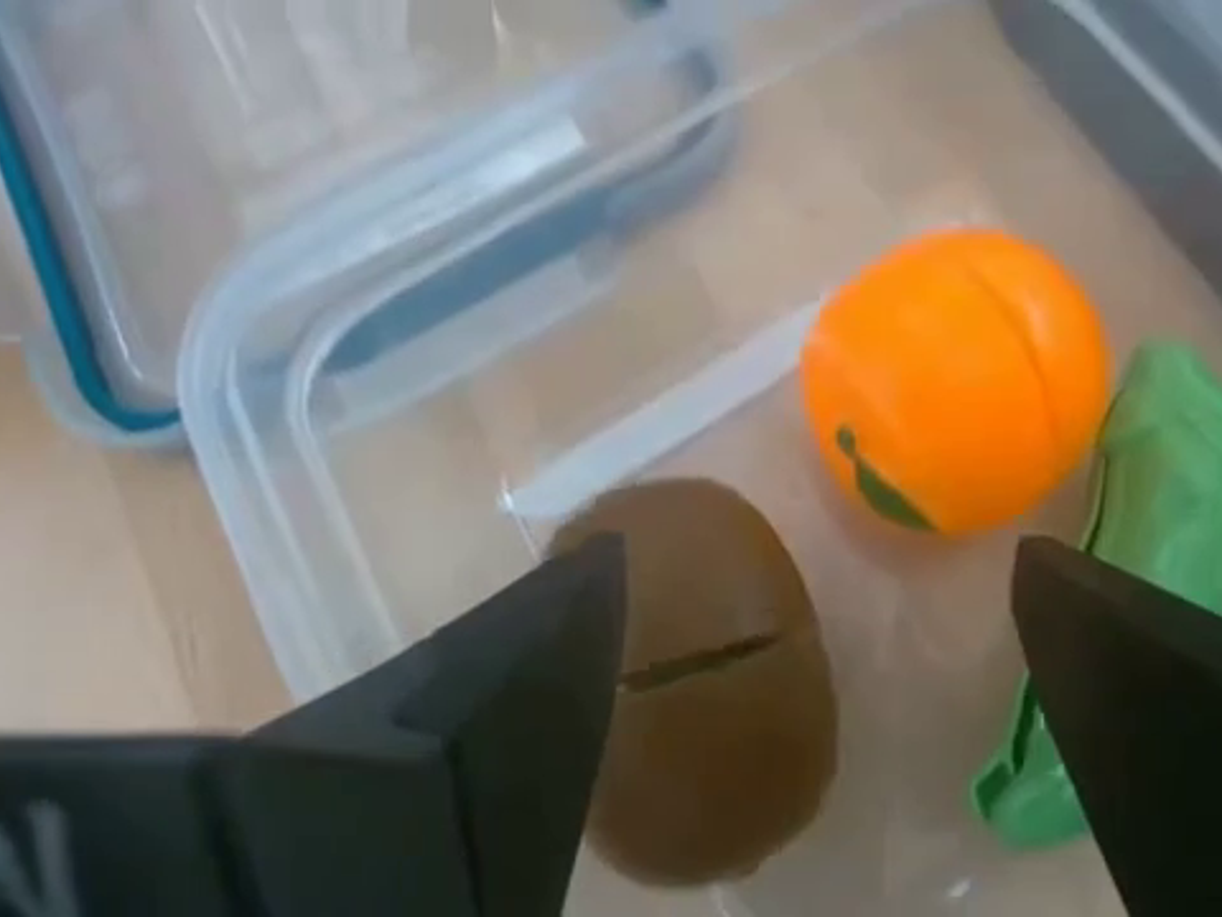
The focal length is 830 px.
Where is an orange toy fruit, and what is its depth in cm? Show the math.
Location: (955, 373)
Edge pixels: (841, 480), (1073, 281)
Size in the image = sqrt((1073 - 841)**2 + (480 - 281)**2) = 306 px
True size ~ 5.2 cm
Distance from the camera = focal length * true size / size in the image = 830 * 5.2 / 306 = 14.1 cm
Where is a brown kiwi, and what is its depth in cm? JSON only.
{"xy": [724, 742], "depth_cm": 12.3}
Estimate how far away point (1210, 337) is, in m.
0.182
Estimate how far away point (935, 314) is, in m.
0.137
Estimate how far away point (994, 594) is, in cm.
16.9
